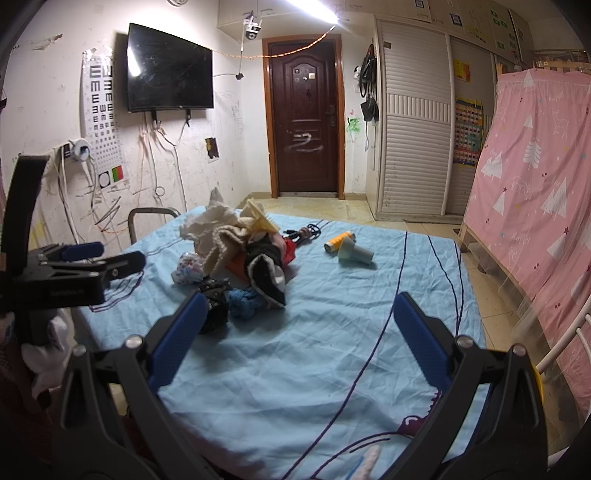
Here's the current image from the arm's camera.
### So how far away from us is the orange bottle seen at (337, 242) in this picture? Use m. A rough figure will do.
Somewhere near 0.34 meters.

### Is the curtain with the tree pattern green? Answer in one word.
Pink.

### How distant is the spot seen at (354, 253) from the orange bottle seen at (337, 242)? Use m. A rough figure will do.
I'd say 0.04 meters.

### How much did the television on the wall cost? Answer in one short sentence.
I can't tell the television's price from the photo.

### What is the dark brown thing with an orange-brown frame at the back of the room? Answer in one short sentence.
It is a closed door.

